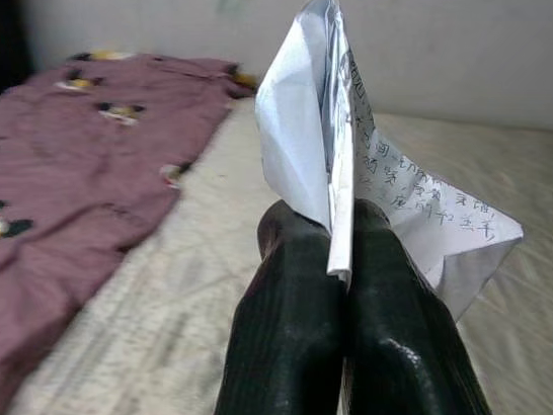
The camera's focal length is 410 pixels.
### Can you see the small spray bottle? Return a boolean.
False

### Which one is less deep in the scene, the point at (65,166) or the crumpled white paper near (345,129)? It may not be in the frame, in which case answer "null".
crumpled white paper near (345,129)

### is the point at (34,320) closer than 30 centimeters to the camera
Return a boolean.
False

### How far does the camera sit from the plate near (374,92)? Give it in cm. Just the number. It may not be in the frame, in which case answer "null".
null

